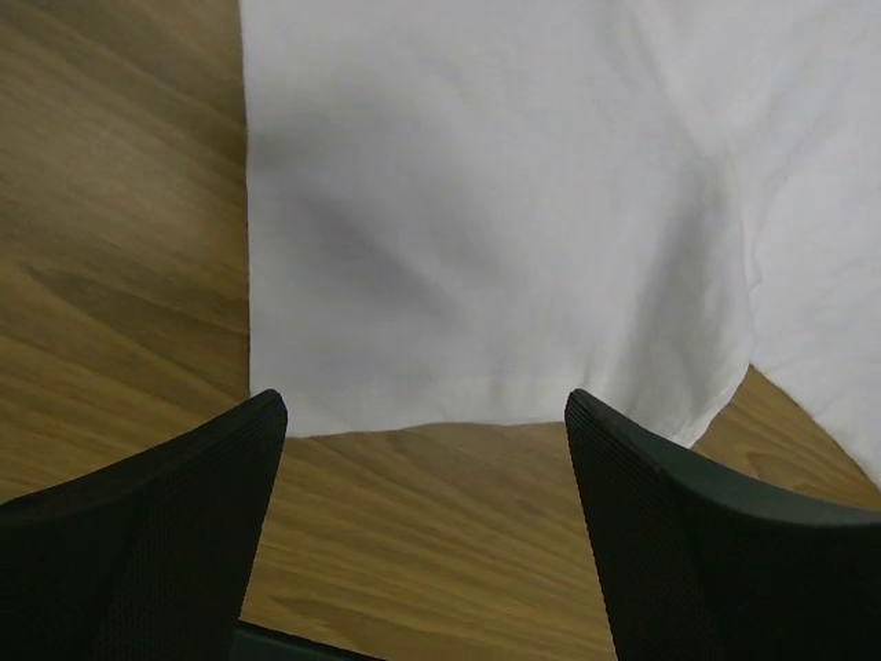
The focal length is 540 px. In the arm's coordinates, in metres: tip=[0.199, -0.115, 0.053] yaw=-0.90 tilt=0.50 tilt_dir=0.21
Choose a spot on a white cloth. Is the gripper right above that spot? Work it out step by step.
White cloth: at (518, 203)
Where the gripper would land: (396, 340)
Error right in the image ~ 0.042 m
Error up in the image ~ 0.045 m
Image right, in the arm's axes = (cos(yaw), sin(yaw)) = (cos(-0.90), sin(-0.90)) = (0.622, -0.783)
Image up, in the arm's axes = (-sin(yaw), cos(yaw)) = (0.783, 0.622)
Move = error right * image right + error up * image up = 0.042 * (0.622, -0.783) + 0.045 * (0.783, 0.622) = (0.061, -0.005) m
Target = tip + move = (0.199, -0.115) + (0.061, -0.005) = (0.260, -0.120) m
Distance to move = sqrt(0.061**2 + (-0.005)**2) = 0.061 m
Lined up (within 0.02 m)? 0.061 >= 0.02, so no
